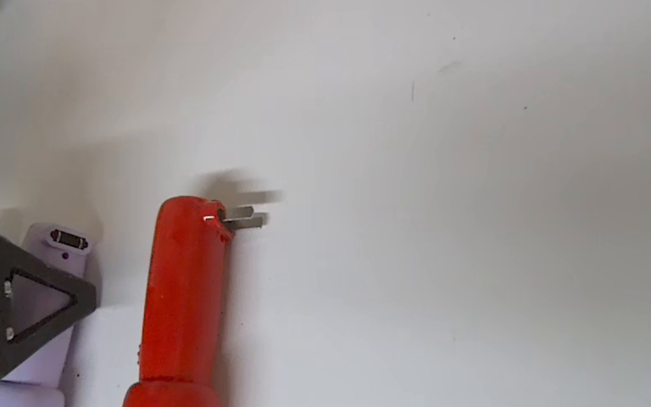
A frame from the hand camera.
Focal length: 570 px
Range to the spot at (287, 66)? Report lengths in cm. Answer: 32.3 centimeters or so.
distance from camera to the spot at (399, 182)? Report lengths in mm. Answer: I'd say 268 millimeters.
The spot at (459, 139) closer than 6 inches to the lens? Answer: No.
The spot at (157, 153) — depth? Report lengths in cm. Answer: It's roughly 34.8 centimeters from the lens.
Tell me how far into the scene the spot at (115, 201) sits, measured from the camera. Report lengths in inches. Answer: Somewhere near 13.9 inches.
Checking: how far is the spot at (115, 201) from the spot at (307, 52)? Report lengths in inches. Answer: Close to 5.7 inches.
